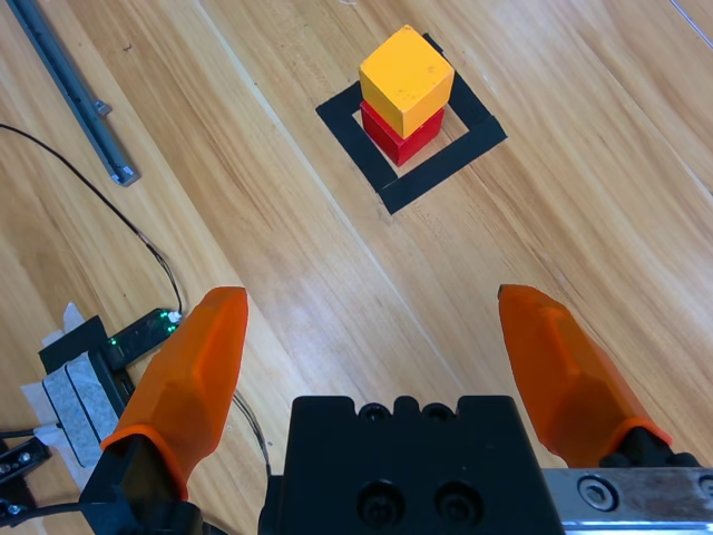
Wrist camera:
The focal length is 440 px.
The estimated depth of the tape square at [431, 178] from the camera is thirty-two centimetres.
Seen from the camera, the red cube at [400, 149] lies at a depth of twenty-nine centimetres.
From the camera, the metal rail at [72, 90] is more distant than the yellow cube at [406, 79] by nine centimetres.
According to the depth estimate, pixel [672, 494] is seven centimetres from the camera.
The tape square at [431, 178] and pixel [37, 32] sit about thirty-three centimetres from each other.
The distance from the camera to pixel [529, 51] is thirty-two centimetres.
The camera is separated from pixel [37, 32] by thirty-five centimetres.
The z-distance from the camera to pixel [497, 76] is thirty-two centimetres.
